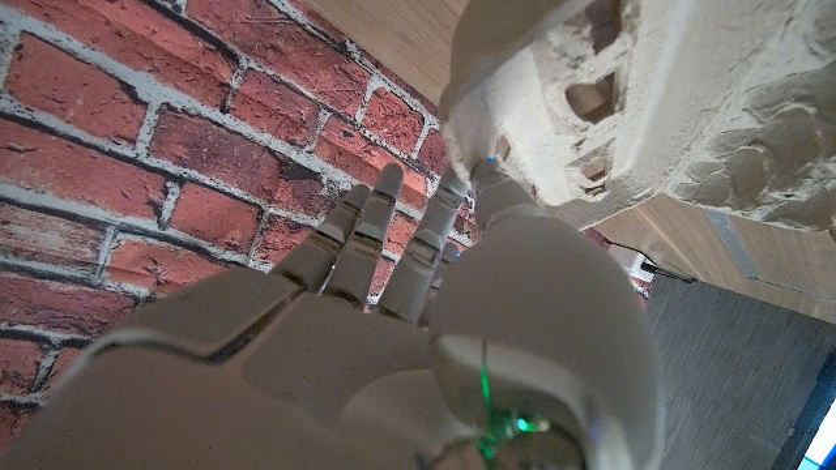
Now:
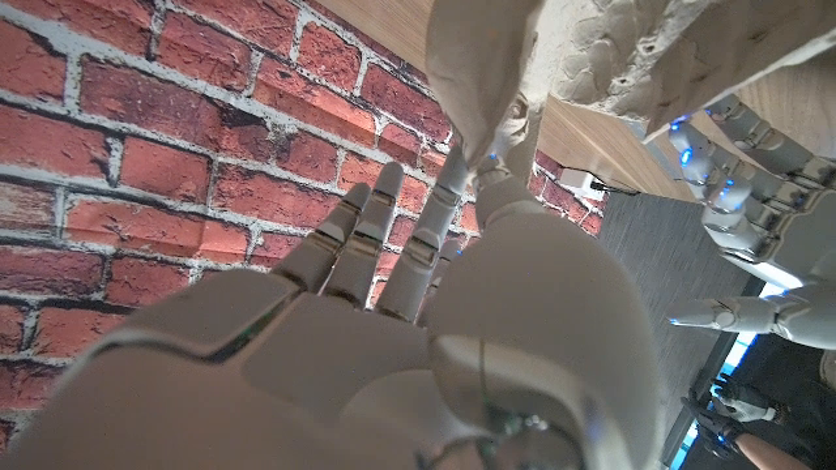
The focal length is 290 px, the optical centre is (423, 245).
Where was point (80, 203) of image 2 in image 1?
[126, 242]
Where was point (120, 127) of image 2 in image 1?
[182, 172]
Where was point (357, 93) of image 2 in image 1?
[414, 156]
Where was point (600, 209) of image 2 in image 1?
[646, 289]
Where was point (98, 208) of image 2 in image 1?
[142, 249]
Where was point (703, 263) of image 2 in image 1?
[756, 358]
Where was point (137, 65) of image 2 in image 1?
[211, 116]
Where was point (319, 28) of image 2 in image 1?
[387, 93]
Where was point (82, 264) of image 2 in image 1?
[114, 305]
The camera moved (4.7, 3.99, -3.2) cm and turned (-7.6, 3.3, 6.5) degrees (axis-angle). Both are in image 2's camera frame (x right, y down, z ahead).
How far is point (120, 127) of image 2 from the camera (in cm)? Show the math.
Match in image 1: (182, 172)
Lens distortion: small, but non-square pixels can throw off triangulation
Depth by eye ~ 33.2 cm
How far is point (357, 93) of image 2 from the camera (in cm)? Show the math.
Match in image 1: (414, 156)
Lens distortion: small, but non-square pixels can throw off triangulation
Depth by eye ~ 44.9 cm
